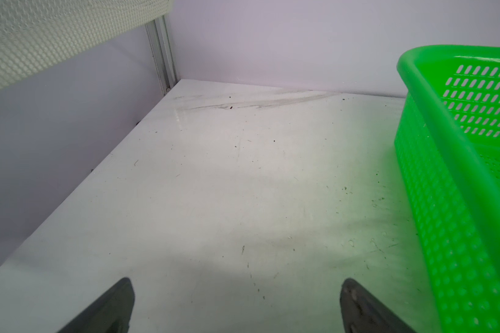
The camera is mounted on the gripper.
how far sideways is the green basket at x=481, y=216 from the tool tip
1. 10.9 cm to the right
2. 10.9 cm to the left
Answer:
1.
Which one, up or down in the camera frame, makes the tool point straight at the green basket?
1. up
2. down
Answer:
1.
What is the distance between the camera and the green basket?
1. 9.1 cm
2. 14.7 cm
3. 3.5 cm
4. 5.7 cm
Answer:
1.
